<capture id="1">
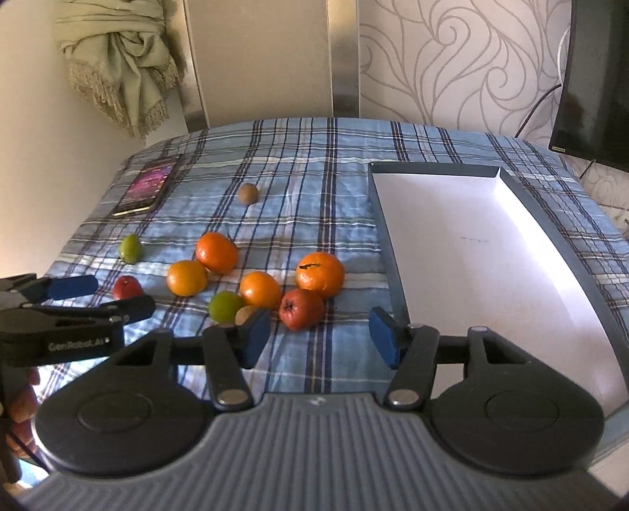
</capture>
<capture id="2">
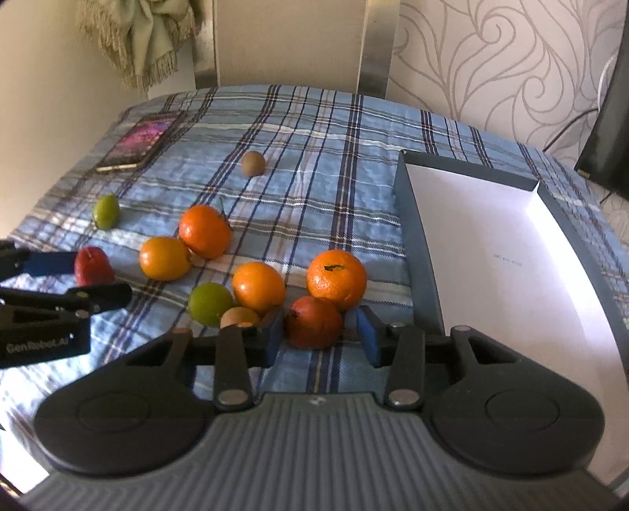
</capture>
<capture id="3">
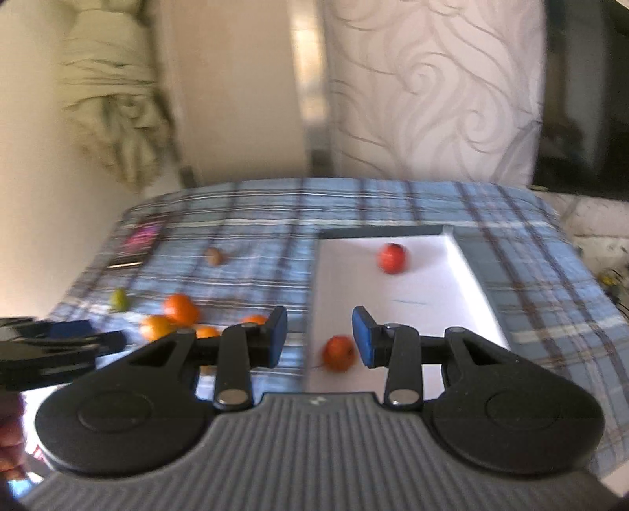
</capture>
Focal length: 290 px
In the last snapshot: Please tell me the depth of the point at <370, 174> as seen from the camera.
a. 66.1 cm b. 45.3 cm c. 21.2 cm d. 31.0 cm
a.
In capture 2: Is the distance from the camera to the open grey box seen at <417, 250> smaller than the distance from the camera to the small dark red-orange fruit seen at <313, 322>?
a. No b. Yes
a.
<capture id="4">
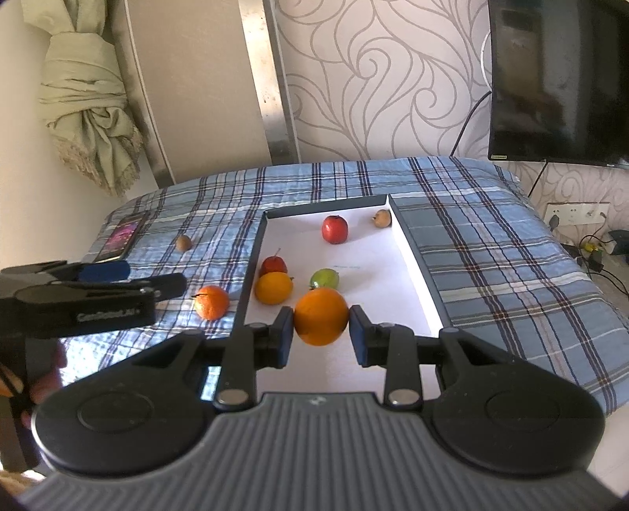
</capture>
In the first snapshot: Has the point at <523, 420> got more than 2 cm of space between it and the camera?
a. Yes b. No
a.
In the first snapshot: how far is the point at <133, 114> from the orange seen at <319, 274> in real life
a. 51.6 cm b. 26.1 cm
a.
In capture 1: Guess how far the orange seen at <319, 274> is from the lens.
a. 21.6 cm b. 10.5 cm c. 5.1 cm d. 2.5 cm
a.
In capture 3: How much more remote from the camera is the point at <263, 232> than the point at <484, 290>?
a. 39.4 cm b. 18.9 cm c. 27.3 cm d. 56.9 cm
b.
